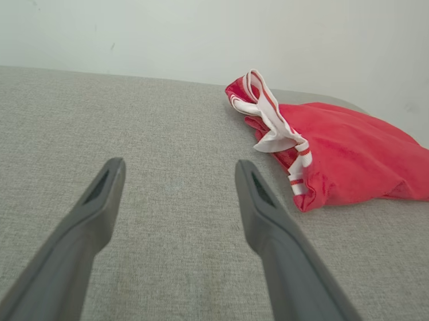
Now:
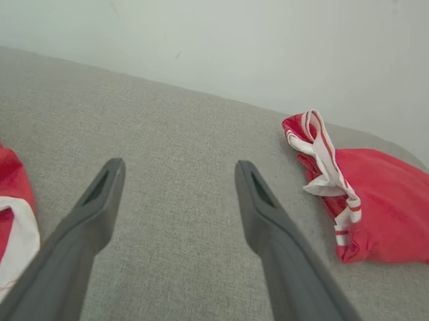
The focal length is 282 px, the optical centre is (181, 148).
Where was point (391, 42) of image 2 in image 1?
[317, 3]
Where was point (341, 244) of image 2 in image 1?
[297, 193]
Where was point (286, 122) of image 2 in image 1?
[229, 89]
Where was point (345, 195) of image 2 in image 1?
[294, 144]
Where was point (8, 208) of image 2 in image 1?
out of view
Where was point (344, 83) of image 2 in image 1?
[281, 49]
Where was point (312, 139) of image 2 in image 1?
[255, 99]
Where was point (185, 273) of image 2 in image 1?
[136, 258]
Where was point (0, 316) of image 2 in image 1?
on the gripper
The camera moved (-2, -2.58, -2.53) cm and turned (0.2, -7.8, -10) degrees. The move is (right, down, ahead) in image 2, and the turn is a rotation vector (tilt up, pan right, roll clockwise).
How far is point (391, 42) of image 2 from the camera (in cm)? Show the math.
Match in image 1: (317, 3)
Lens distortion: too large to triangulate
Depth ≈ 55.6 cm
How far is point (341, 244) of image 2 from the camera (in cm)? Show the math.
Match in image 1: (297, 193)
Lens distortion: small
With the camera's turn undone = (297, 193) rotated by (-0.2, 7.8, 10) degrees = (334, 221)
Disparity in y = 221 − 244 = -23 px
Pixels from centre = 221 − 148 = 73 px
Depth = (focal length × move down − pixels from centre × move ahead) ÷ disparity = (282 × (-2.58) − 73 × (-2.53)) ÷ (-23) = (-727.56 − (-184.69)) ÷ (-23) = -542.87 ÷ (-23) = 23.6 cm
